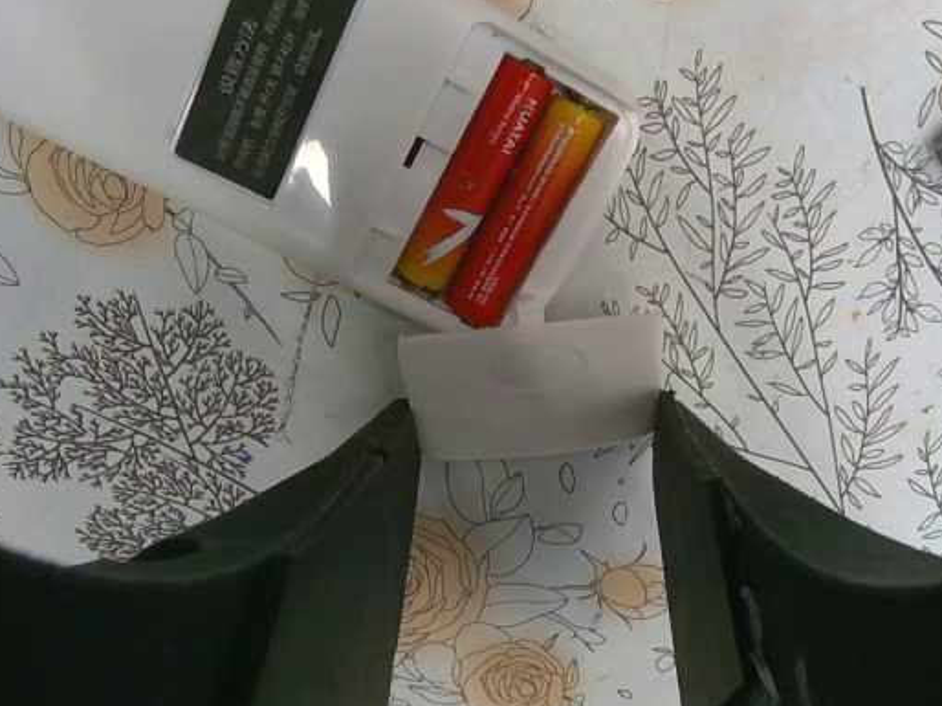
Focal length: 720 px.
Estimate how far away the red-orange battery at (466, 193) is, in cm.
12.5
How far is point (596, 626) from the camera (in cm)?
17.3
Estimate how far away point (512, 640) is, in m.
0.173
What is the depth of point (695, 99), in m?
0.136
